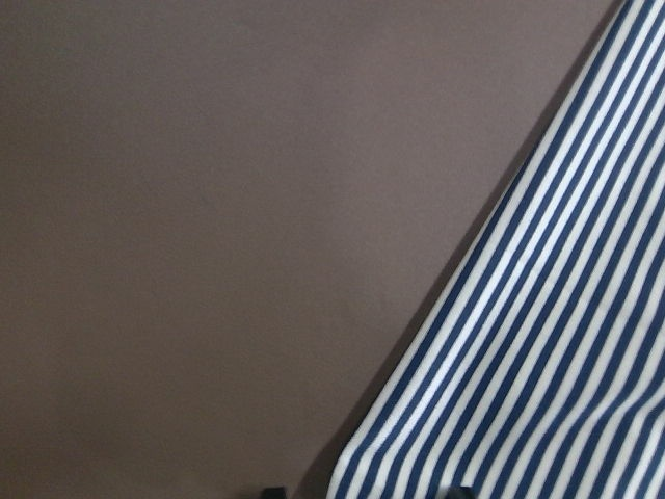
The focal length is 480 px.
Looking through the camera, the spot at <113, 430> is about 161 mm away.
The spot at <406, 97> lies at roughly 174 mm from the camera.
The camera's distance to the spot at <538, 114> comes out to 173 mm.
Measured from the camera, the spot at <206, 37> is 175 mm away.
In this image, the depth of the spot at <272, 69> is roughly 174 mm.
